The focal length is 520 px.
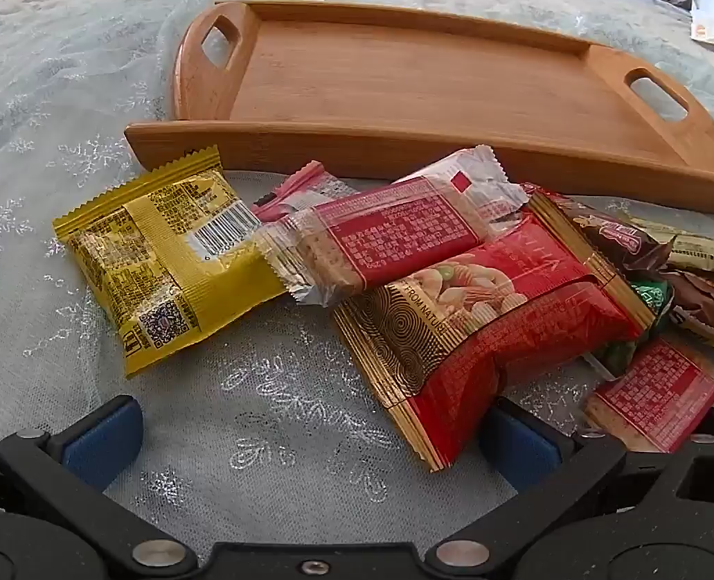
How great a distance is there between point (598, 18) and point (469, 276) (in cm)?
53.1

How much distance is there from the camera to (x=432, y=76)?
333mm

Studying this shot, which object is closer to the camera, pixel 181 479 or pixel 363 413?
pixel 181 479

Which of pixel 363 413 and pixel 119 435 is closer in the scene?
pixel 119 435

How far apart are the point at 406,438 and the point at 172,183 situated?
13.0 centimetres

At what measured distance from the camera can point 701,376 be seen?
0.16 meters

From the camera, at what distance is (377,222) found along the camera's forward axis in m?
0.17

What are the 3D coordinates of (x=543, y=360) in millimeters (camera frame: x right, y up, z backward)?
(55, -21, -143)

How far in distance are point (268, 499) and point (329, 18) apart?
0.40 meters

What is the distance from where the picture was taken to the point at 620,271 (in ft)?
0.60

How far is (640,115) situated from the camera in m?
0.34

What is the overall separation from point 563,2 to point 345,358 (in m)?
0.87

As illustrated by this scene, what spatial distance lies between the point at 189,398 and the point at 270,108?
189mm

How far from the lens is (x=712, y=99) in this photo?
414mm

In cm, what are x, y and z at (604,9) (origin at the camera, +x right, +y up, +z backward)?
(49.4, 53.5, -81.4)

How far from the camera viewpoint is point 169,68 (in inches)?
11.86

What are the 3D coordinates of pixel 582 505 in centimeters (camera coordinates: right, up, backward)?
(3.7, -3.5, -7.3)

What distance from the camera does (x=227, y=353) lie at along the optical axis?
0.510ft

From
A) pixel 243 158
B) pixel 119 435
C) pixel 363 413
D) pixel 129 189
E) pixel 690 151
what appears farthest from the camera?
pixel 690 151

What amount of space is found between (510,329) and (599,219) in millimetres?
96

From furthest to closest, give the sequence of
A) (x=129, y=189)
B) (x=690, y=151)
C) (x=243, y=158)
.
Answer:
(x=690, y=151)
(x=243, y=158)
(x=129, y=189)

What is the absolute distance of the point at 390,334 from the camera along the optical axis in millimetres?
151

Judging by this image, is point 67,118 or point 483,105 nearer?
point 67,118
